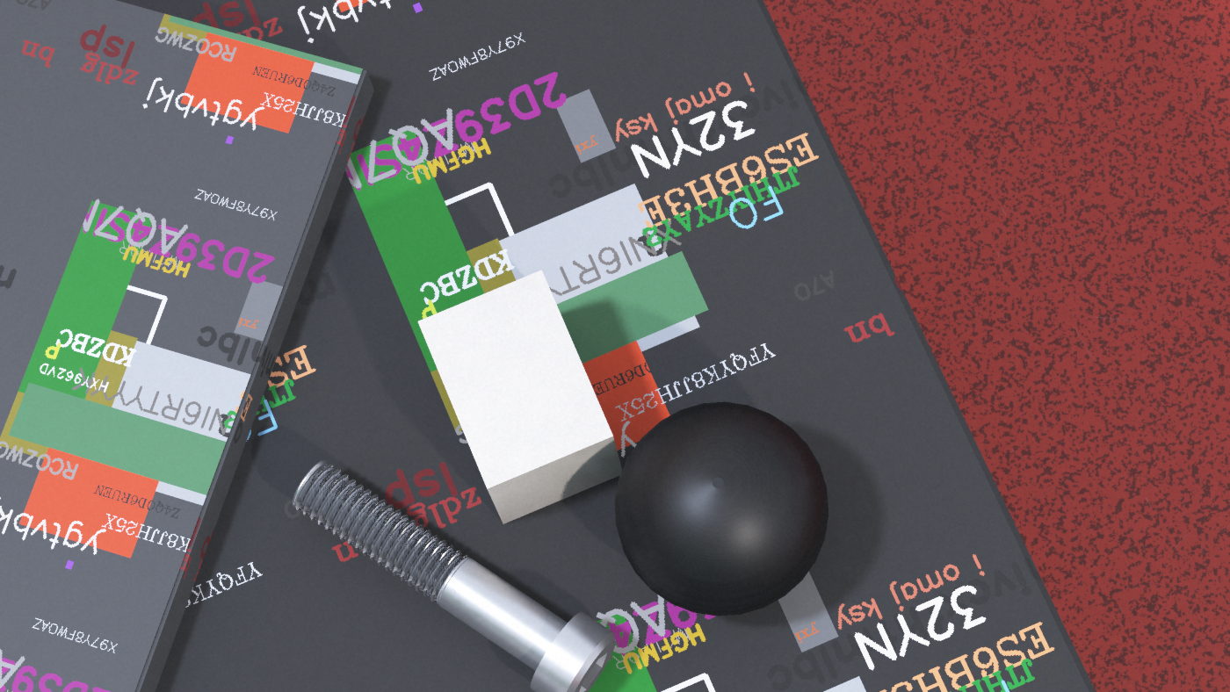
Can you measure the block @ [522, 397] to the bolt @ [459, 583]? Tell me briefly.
Straight line: 5.4 centimetres.
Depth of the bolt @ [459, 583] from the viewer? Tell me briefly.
I'd estimate 77.8 centimetres.
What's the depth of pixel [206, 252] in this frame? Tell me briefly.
Roughly 81.5 centimetres from the viewpoint.
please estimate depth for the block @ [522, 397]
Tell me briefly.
Roughly 77.1 centimetres from the viewpoint.
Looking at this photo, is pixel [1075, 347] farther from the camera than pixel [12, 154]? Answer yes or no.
yes
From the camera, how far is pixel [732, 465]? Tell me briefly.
74.6 centimetres, roughly.
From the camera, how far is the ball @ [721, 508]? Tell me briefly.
About 74.3 centimetres.
